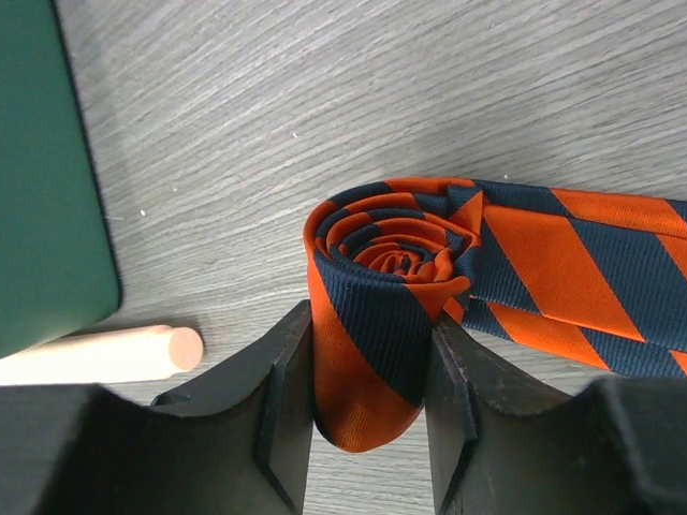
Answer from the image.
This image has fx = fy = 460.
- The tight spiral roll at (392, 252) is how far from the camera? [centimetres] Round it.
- 15 centimetres
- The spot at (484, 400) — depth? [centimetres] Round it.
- 7 centimetres
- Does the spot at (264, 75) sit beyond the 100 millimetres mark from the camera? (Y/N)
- Y
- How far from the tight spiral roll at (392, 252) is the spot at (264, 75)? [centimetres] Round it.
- 12 centimetres
